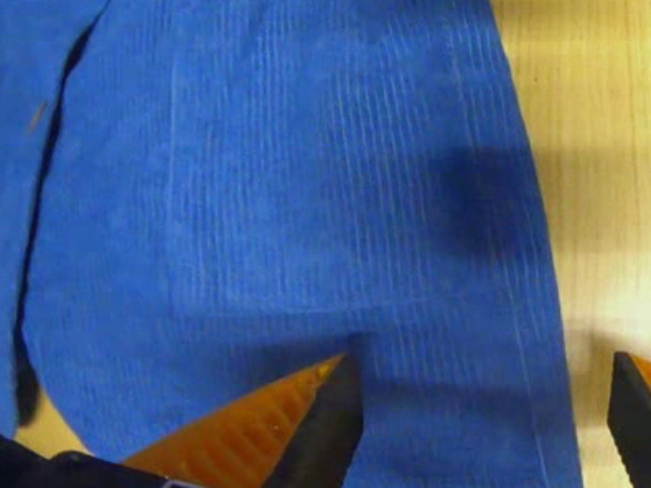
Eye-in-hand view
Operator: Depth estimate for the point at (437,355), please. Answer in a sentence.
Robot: I'd estimate 156 mm.
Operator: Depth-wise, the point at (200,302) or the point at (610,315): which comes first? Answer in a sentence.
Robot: The point at (610,315) is closer to the camera.
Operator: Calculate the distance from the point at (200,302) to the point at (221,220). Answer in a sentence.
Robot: They're about 33 mm apart.
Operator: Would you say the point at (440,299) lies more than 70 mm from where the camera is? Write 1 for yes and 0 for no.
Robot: 1
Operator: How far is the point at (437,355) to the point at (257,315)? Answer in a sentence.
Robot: My estimate is 60 mm.
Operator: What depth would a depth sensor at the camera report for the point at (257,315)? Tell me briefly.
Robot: 176 mm from the camera.
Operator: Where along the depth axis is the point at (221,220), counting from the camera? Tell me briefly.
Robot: Close to 183 mm.
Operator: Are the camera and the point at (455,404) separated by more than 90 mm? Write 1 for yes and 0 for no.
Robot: 1
